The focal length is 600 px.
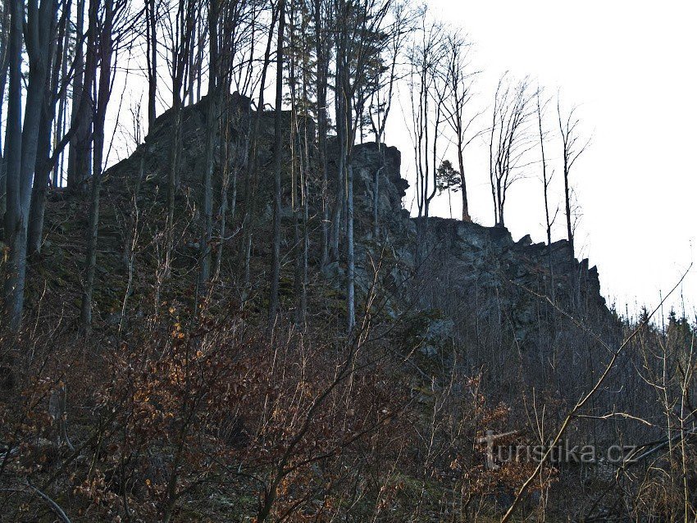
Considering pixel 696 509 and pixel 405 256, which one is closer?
pixel 696 509

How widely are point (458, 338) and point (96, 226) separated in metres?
8.19

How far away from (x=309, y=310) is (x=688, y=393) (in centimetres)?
1059

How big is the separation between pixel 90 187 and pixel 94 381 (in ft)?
40.2

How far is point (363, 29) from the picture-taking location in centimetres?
1705

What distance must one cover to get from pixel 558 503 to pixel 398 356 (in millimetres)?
4754

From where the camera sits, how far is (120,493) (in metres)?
4.16

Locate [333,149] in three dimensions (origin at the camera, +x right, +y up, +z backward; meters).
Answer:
(-0.58, 4.31, -22.92)

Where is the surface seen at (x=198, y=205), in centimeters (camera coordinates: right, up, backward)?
(-411, 154, -1636)

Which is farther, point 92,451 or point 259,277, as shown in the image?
point 259,277

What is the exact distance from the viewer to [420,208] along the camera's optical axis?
2228 cm

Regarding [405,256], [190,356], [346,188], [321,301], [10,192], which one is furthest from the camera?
[405,256]

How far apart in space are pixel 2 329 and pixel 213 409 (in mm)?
4028

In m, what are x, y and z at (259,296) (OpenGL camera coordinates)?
(-2.06, -0.81, -13.80)

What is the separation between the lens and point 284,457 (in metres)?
2.93

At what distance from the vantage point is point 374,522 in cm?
452

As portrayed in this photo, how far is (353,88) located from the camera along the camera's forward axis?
53.6ft

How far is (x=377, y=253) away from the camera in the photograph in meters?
19.3

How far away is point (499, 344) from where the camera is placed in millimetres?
13984

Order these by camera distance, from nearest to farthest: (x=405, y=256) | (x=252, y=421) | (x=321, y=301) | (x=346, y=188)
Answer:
(x=252, y=421) < (x=321, y=301) < (x=346, y=188) < (x=405, y=256)

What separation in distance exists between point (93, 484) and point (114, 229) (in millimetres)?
12788

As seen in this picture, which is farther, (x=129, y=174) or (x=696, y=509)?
(x=129, y=174)

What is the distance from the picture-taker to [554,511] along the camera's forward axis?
807 centimetres
